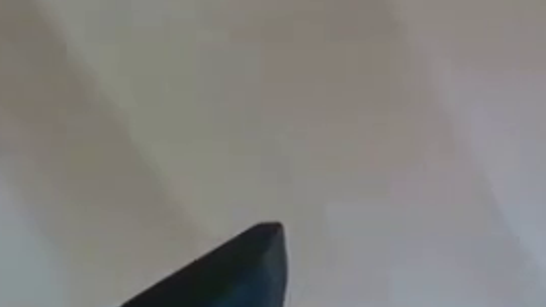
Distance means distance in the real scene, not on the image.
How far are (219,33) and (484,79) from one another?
3.46 inches

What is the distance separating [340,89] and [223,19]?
0.044 meters

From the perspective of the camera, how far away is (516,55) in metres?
0.207

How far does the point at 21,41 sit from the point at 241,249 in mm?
155

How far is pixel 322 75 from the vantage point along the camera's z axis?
0.216m

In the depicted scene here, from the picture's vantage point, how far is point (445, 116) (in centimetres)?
21.6

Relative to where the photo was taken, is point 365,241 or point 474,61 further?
point 365,241

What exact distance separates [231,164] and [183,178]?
0.057 feet

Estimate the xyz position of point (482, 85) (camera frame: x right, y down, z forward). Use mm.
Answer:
(70, -23, 211)

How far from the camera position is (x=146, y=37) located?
21.9cm

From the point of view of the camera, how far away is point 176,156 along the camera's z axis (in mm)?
230

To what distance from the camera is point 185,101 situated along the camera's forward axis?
22.4 cm

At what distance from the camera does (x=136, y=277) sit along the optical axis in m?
0.246

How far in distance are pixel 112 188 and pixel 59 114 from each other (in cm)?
3.0

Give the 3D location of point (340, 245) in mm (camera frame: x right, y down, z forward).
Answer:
(25, 33, 234)

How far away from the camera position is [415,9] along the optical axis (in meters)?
0.206

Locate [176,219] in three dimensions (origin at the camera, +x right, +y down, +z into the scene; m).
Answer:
(-0.032, 0.023, 0.238)

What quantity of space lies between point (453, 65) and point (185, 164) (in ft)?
0.317

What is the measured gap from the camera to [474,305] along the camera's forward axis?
237 millimetres
